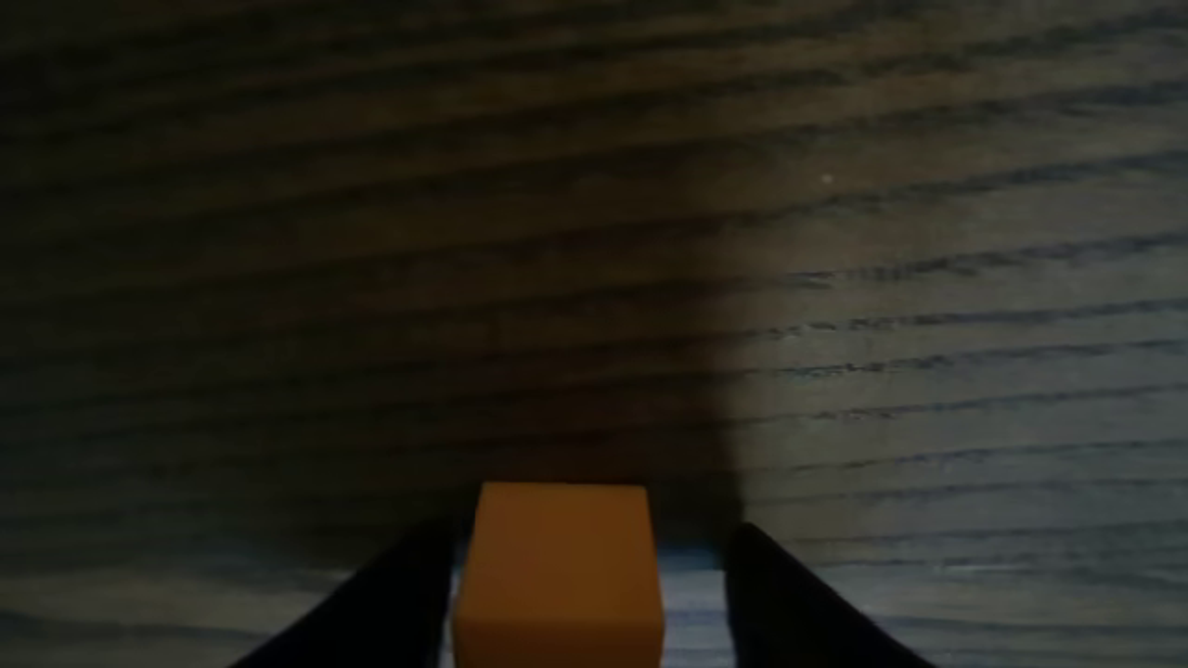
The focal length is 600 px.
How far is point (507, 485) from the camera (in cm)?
9.0
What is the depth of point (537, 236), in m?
0.078
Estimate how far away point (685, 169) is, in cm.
7.5
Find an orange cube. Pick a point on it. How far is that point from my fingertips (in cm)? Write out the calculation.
Where the fingertips would meet: pixel (582, 558), depth ≈ 9.6 cm
Orange cube: pixel (559, 596), depth ≈ 7.3 cm
Ahead = object depth - fingertip depth = 7.3 - 9.6 = -2.3 cm
Right of the fingertips ≈ -0.3 cm
Down from the fingertips ≈ -0.4 cm
Distance = √(ahead² + right² + down²) = √((-2.3)² + (-0.3)² + (-0.4)²) = 2.4 cm
